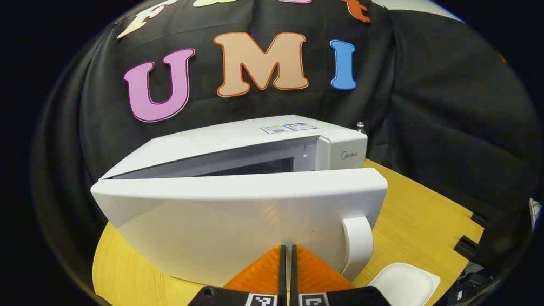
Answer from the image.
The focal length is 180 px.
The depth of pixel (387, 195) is 42.3 cm.
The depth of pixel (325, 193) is 11.0 cm.
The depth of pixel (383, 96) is 72.3 cm.
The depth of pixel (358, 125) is 58.9 cm.
